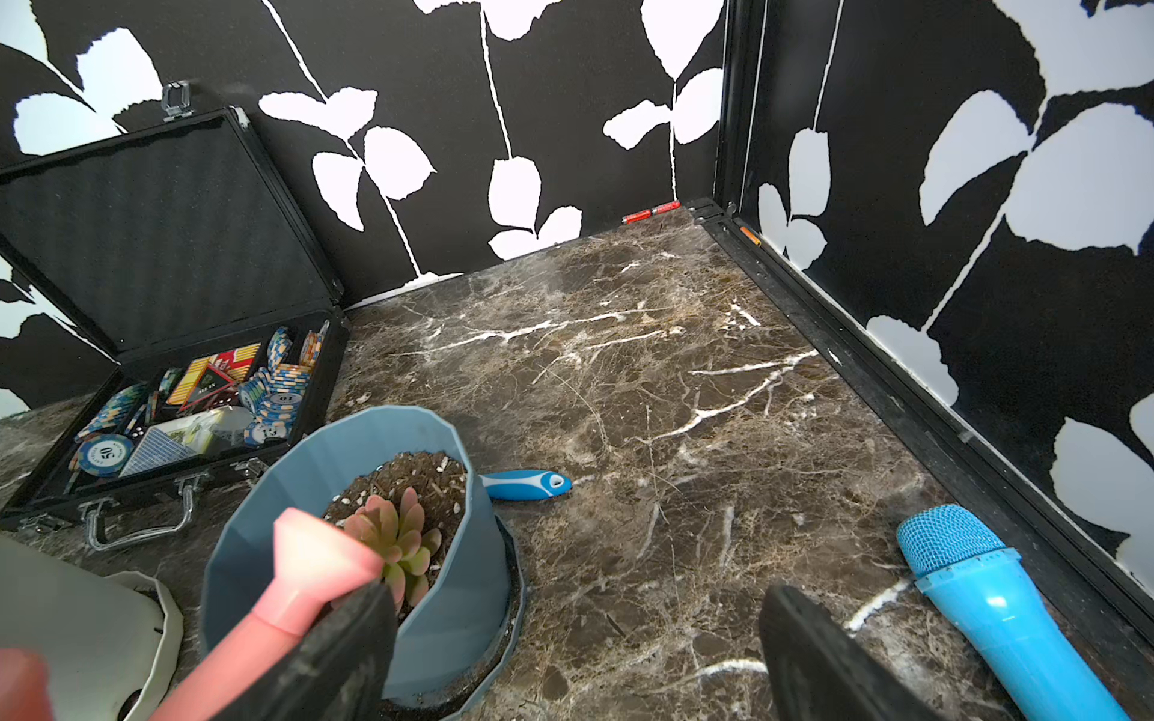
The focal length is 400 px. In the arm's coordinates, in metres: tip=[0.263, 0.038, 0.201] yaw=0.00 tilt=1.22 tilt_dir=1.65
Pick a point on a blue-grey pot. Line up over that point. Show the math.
Blue-grey pot: pixel (449, 599)
Going straight down, the gripper lands at: (641, 707)
Error right in the image ≈ -0.074 m
Error up in the image ≈ 0.026 m
Image right, in the arm's axes = (cos(yaw), sin(yaw)) = (cos(0.00), sin(0.00)) = (1.000, 0.000)
Image up, in the arm's axes = (-sin(yaw), cos(yaw)) = (0.000, 1.000)
Move = error right × image right + error up × image up = -0.074 × (1.000, 0.000) + 0.026 × (0.000, 1.000) = (-0.074, 0.026) m
Goal = tip + move = (0.263, 0.038) + (-0.074, 0.026) = (0.189, 0.064) m
Length of the move = √((-0.074)² + 0.026²) = 0.078 m
Lined up before the move (within 0.02 m)? 0.078 ≥ 0.02, so no
